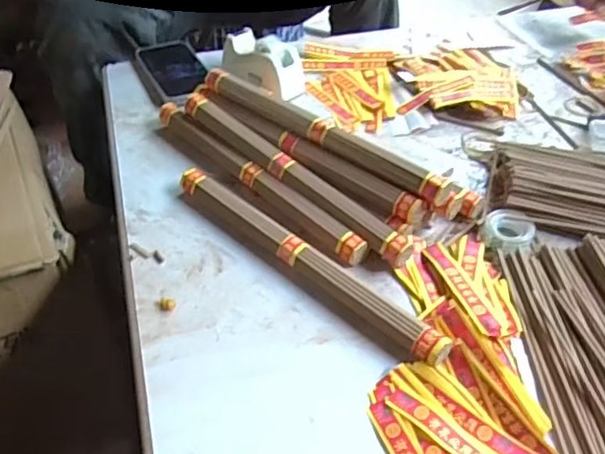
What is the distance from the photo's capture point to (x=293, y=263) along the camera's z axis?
0.536m

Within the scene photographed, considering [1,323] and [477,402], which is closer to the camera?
[477,402]

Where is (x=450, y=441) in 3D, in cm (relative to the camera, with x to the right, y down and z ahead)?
(10.6, 15.3, 41.9)

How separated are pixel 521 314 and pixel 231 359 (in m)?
0.246

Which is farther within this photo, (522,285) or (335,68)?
(335,68)

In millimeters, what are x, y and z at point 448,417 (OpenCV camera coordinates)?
(107, 139, 432)

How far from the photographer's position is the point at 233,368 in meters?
0.469

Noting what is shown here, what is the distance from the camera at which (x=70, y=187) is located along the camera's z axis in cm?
126.4

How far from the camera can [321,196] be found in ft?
1.912

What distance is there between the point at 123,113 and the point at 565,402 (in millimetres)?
583

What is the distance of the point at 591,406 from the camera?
0.436m

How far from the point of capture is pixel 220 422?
0.434m

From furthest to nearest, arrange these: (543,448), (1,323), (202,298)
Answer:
(1,323) → (202,298) → (543,448)

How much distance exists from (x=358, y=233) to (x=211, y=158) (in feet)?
0.655

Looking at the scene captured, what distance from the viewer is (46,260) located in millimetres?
608

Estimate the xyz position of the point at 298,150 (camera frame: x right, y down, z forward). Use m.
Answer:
(-0.004, -0.080, 0.616)

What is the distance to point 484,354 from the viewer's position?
464 mm

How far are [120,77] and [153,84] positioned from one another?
64 millimetres

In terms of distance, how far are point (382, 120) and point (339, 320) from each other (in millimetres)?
316

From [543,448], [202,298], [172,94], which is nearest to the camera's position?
[543,448]

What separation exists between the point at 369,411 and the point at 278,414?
68 mm

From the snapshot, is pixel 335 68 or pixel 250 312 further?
pixel 335 68

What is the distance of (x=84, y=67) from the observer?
0.877m
